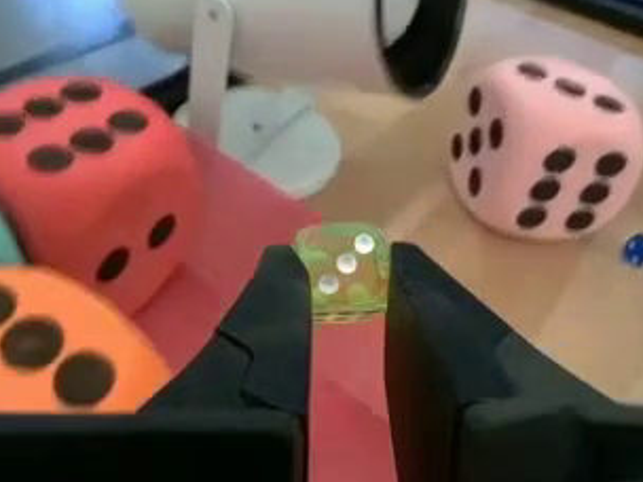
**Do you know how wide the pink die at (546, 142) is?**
9.3 centimetres.

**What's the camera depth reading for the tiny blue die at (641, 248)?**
37.5 centimetres.

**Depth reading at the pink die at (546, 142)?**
34.2 centimetres.

